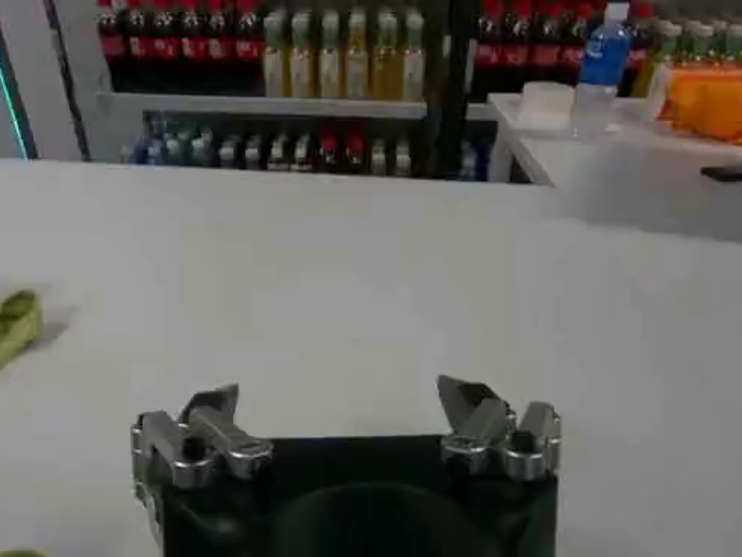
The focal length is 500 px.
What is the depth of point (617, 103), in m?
1.094
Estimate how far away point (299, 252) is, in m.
0.508
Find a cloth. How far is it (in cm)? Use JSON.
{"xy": [726, 111], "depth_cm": 83.8}
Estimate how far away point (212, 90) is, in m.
1.339
